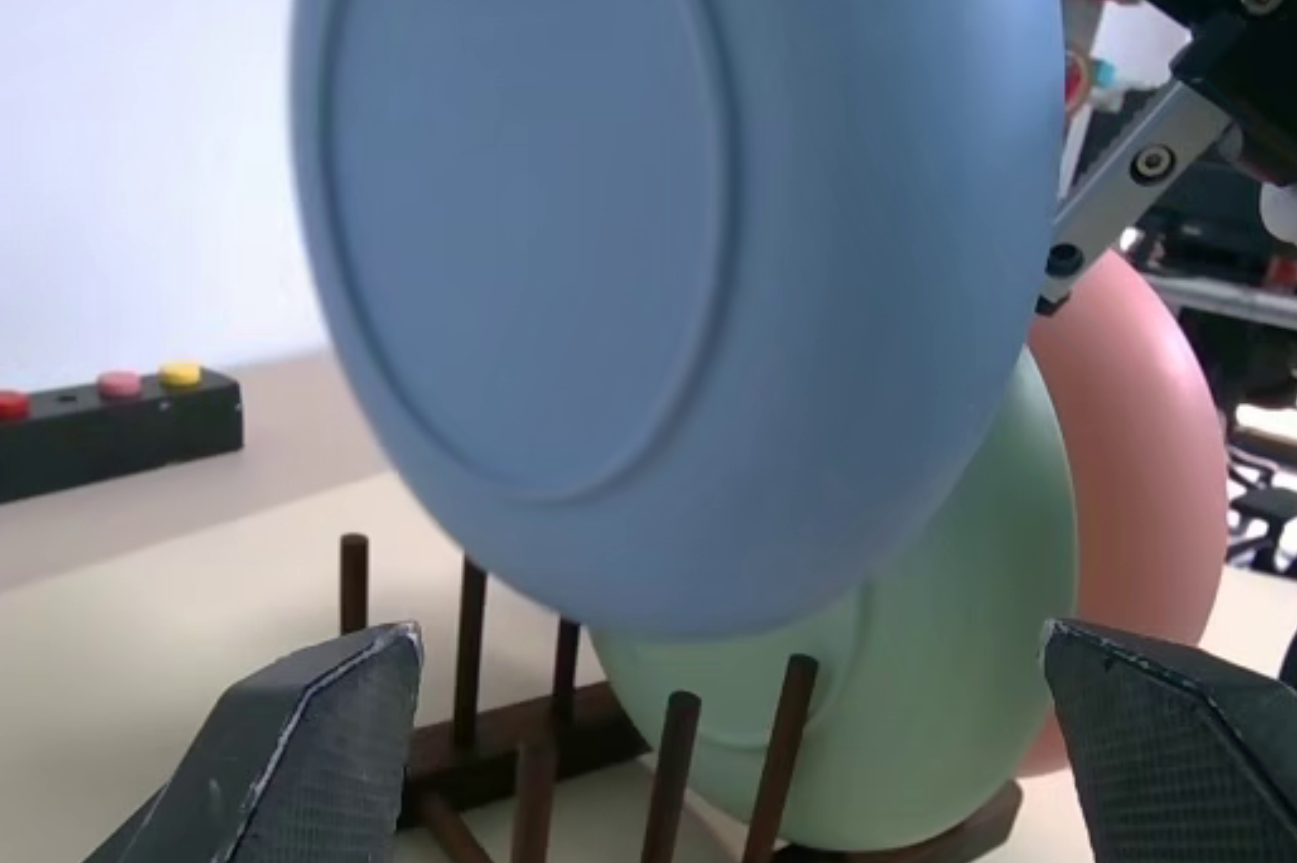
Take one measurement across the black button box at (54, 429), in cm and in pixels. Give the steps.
Physical span ≈ 5.3 cm
Opposite edges: (46, 388), (67, 487)
Span in pixels = √((67 - 46)² + (487 - 388)²) = 101 px
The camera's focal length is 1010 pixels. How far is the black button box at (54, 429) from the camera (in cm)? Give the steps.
Distance = focal length × physical span / span in pixels = 1010 × 5.3 / 101 = 53.0 cm
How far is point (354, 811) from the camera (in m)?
0.083
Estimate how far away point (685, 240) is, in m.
0.160
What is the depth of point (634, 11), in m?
0.152
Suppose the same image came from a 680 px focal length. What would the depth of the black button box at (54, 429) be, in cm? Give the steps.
Distance = focal length × physical span / span in pixels = 680 × 5.3 / 101 = 35.7 cm
